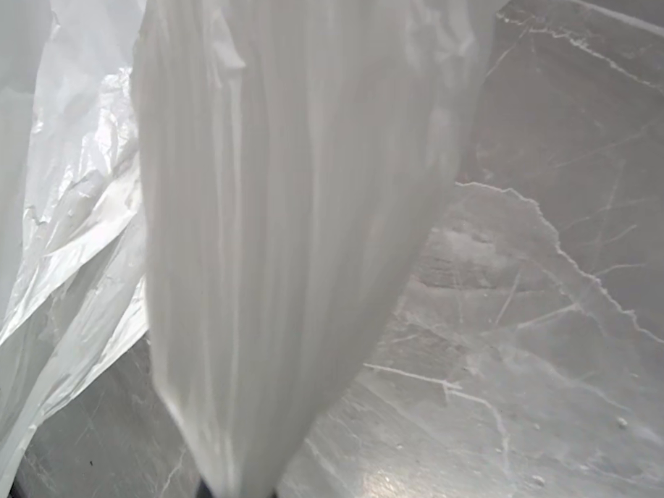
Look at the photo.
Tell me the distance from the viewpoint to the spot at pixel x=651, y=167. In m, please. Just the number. 0.260
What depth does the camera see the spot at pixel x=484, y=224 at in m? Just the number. 0.288
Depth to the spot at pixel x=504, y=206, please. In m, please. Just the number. 0.284
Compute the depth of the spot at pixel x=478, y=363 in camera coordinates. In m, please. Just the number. 0.296
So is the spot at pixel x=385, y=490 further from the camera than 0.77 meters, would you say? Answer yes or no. no
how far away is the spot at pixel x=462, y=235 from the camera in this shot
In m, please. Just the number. 0.293
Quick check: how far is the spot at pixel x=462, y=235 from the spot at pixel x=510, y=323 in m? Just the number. 0.048
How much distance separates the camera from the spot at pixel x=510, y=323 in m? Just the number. 0.288
